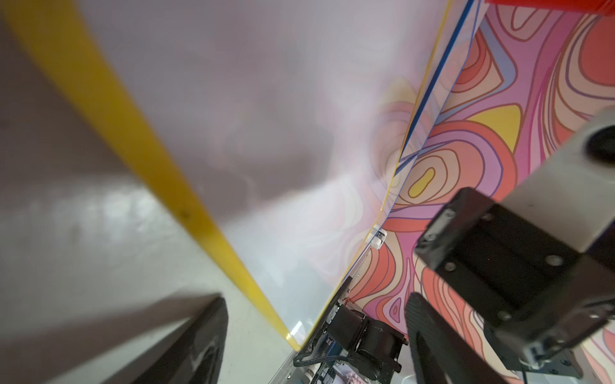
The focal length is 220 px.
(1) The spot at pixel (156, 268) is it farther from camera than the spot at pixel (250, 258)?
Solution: no
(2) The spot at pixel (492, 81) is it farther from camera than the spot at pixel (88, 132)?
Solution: yes
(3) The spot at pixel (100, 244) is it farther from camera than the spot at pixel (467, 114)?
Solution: no
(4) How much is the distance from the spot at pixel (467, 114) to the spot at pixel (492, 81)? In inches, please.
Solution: around 2.9 in
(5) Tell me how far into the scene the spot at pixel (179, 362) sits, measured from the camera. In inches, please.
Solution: around 2.6 in
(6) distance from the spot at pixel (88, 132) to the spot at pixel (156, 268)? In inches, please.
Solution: around 1.5 in
